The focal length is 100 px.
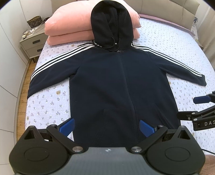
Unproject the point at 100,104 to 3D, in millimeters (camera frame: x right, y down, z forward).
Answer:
(-37, 40, 397)

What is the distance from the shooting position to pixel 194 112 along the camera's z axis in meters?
0.132

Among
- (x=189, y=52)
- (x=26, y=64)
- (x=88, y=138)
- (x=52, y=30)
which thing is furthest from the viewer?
(x=26, y=64)

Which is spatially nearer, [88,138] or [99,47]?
[88,138]

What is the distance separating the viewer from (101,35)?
1.613 feet

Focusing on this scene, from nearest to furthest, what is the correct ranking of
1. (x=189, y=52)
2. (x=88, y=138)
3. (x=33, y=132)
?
(x=33, y=132) → (x=88, y=138) → (x=189, y=52)

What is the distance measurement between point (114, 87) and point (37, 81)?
40.5cm

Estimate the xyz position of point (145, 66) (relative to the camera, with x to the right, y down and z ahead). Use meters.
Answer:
(0.197, -0.148, 0.504)

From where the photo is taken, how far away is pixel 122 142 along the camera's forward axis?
340 mm

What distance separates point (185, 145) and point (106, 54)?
53.9cm

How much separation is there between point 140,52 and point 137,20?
0.718 ft

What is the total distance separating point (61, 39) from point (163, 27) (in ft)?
3.486

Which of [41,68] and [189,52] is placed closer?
[41,68]

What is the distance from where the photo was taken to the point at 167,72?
0.500 meters

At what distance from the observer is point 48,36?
0.502 m

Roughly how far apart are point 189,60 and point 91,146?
3.187 ft

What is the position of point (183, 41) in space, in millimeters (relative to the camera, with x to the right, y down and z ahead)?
(858, -603, 782)

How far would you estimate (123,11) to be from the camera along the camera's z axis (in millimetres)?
418

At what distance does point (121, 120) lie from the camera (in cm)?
37.4

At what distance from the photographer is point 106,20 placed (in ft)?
1.488

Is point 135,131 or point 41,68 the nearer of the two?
point 135,131

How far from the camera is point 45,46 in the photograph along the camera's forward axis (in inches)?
21.51

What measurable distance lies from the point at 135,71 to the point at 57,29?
0.515 m
